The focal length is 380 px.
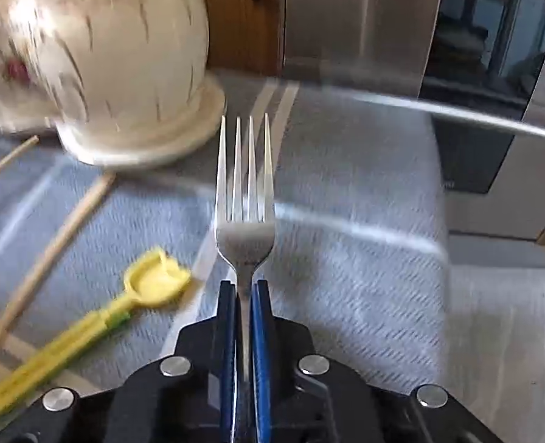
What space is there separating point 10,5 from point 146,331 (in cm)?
17.7

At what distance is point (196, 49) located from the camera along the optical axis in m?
0.162

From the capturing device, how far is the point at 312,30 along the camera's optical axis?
441 mm

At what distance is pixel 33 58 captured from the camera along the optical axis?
0.459 ft

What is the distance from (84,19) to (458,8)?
461 millimetres

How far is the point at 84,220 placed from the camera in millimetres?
173

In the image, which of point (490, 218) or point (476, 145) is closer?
point (476, 145)

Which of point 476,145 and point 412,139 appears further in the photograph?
point 476,145

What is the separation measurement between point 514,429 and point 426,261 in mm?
668

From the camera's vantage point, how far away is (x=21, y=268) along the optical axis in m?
0.151

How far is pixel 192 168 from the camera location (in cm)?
20.0

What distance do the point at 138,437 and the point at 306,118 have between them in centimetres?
20.8

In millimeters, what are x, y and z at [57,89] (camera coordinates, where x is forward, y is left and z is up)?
(144, 98, 60)

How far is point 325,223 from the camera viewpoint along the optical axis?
0.580 ft

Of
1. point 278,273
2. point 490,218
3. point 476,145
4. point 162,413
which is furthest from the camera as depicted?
point 490,218

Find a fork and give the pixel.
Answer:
(245,230)

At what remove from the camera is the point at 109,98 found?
148 millimetres

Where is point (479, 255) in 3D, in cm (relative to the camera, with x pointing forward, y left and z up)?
(74.5, -46.3, -7.9)
